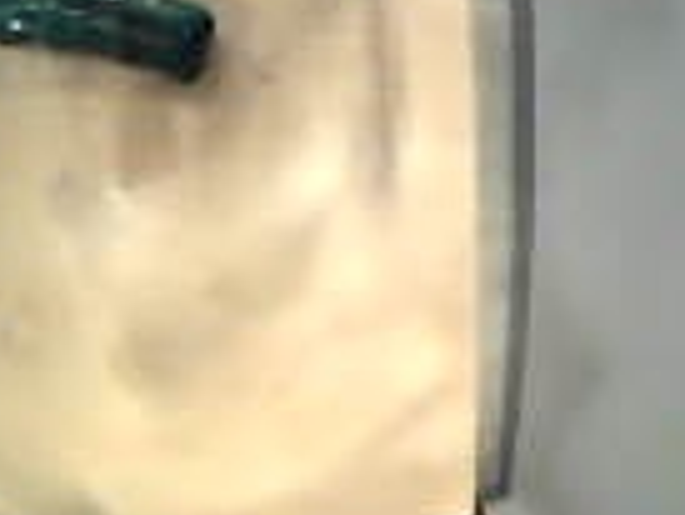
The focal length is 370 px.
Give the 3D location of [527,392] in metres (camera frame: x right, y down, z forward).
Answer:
(0.557, 0.436, 1.047)

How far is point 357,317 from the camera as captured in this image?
0.196 metres

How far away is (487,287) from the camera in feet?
3.156

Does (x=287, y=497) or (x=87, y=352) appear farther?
(x=287, y=497)

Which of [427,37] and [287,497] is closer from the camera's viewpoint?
[427,37]

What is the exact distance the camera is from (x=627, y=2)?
0.412 meters

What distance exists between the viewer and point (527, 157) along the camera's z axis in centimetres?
82.9

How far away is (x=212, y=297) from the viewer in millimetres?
184

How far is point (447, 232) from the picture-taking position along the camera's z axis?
184 millimetres

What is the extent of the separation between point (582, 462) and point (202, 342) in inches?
39.95

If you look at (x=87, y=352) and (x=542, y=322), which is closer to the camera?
(x=87, y=352)

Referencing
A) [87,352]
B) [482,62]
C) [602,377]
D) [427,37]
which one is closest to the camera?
[427,37]

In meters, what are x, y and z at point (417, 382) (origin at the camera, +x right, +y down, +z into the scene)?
(0.043, 0.076, 0.217)

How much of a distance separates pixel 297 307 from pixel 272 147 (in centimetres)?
7.9

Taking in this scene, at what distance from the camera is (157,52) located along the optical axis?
0.123 meters

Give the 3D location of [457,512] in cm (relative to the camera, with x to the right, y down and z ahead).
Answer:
(8.8, 22.2, 27.9)

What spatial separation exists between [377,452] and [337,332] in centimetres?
10.0

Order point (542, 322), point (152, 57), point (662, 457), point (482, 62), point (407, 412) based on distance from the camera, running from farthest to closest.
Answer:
1. point (542, 322)
2. point (482, 62)
3. point (662, 457)
4. point (407, 412)
5. point (152, 57)

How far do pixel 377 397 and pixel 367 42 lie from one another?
19.0 centimetres

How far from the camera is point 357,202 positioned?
174 millimetres

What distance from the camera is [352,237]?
0.590ft

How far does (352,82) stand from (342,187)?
4.7cm

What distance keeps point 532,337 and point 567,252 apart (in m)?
0.332
